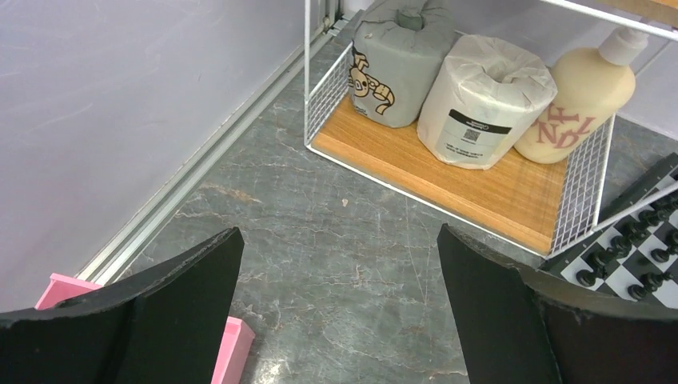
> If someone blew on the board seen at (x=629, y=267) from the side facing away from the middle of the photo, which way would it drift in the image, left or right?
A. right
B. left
B
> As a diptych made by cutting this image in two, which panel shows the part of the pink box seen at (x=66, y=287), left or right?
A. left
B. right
A
